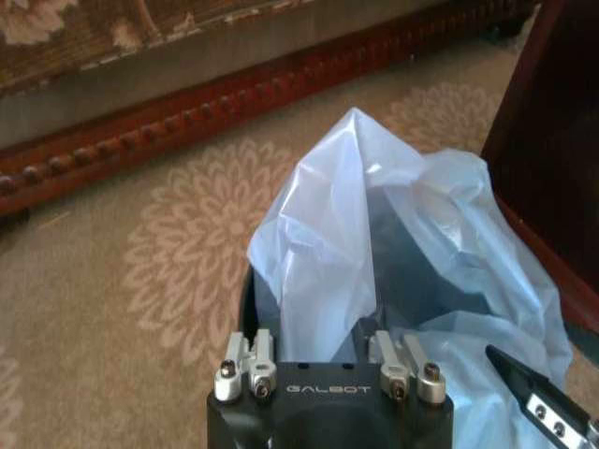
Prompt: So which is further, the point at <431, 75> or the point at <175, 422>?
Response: The point at <431, 75>

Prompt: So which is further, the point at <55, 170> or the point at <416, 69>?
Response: The point at <416, 69>

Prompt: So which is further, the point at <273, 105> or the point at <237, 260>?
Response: The point at <273, 105>

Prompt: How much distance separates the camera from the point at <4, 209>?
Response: 54 centimetres

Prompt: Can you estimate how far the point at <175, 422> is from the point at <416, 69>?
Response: 94 centimetres

